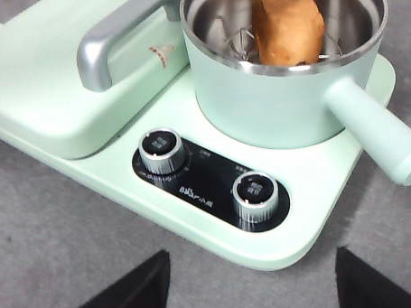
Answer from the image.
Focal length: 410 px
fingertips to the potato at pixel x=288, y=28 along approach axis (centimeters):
21.5
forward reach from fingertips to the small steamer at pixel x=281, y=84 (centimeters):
17.5
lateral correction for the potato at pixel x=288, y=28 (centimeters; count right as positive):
+2.7
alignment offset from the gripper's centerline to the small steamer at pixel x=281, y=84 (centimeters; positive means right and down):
+1.9, -2.3
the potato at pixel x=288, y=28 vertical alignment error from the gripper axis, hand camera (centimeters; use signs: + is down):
-5.7
